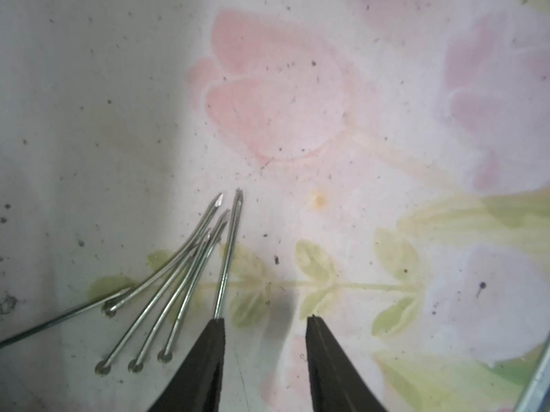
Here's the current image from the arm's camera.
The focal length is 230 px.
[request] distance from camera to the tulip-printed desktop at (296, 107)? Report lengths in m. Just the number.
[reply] 0.10
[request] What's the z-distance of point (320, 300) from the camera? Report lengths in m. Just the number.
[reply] 0.11
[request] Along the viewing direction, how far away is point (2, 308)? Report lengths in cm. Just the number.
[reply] 10
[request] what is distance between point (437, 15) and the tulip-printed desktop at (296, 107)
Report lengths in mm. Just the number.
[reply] 66
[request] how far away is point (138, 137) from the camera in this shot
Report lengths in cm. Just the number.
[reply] 10
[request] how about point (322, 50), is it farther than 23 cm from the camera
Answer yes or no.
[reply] No
